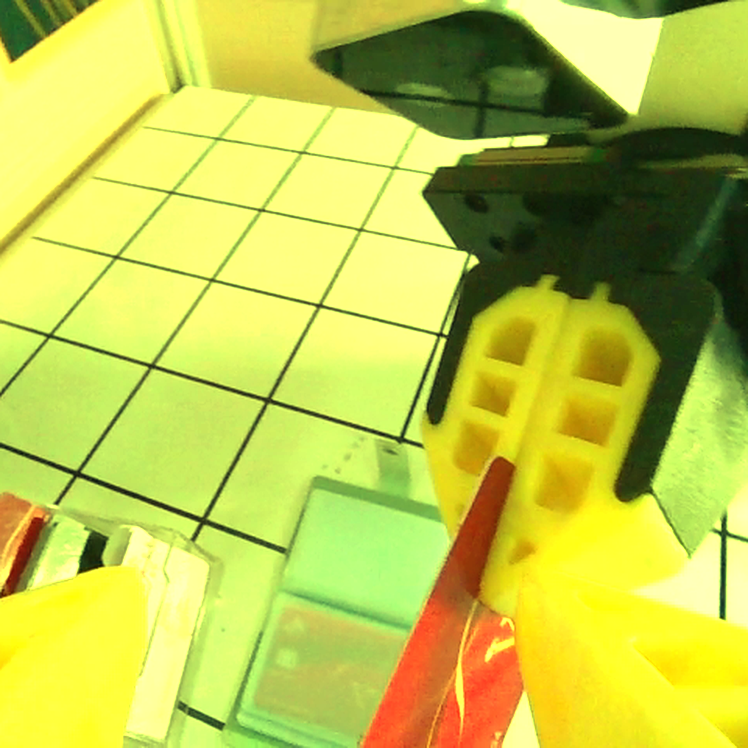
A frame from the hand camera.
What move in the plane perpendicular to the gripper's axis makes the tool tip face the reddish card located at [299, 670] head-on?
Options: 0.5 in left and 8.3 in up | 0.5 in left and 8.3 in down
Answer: 0.5 in left and 8.3 in down
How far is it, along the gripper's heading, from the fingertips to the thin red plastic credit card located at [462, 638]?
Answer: 0.7 in
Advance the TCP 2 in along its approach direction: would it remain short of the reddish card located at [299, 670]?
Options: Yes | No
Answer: Yes
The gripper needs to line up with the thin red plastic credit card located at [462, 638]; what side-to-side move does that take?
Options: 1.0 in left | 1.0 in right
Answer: 1.0 in right
